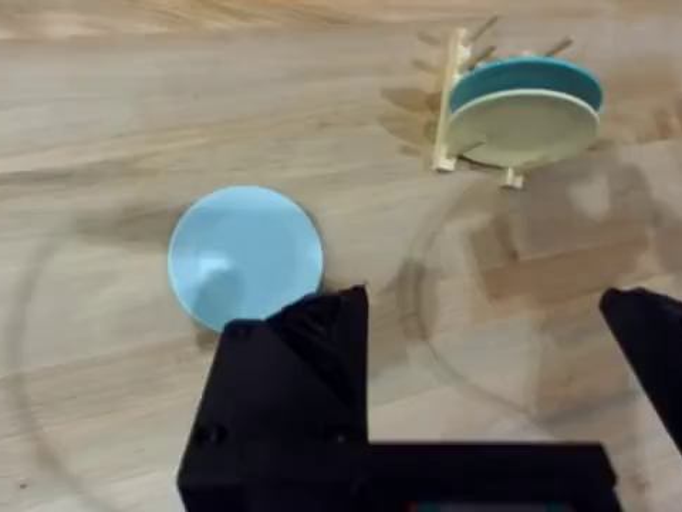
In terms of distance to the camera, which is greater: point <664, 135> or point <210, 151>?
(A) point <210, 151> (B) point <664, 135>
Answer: (B) point <664, 135>
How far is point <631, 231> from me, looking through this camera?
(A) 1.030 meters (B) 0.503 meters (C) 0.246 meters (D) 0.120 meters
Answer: (B) 0.503 meters
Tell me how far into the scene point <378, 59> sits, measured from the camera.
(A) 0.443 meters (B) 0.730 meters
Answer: (A) 0.443 meters
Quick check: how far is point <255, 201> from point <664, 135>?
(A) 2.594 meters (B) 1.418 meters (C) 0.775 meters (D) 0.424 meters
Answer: (D) 0.424 meters
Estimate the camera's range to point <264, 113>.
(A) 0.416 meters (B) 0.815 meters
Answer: (A) 0.416 meters
